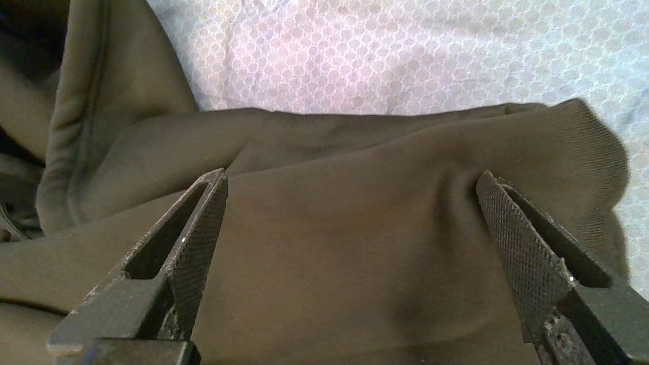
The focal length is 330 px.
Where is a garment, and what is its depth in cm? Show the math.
Position in the image: (357, 279)
Endpoints: (41, 181), (624, 184)
Span in pixels = sqrt((624 - 41)^2 + (184 - 181)^2) = 583 px
Real span: about 26.8 cm
Distance from the camera = focal length * real span / span in pixels = 330 * 26.8 / 583 = 15.2 cm
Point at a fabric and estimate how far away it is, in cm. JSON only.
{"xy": [402, 57], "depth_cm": 18.4}
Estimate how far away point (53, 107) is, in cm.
20.2
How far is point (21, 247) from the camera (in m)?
0.158
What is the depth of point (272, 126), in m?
0.169
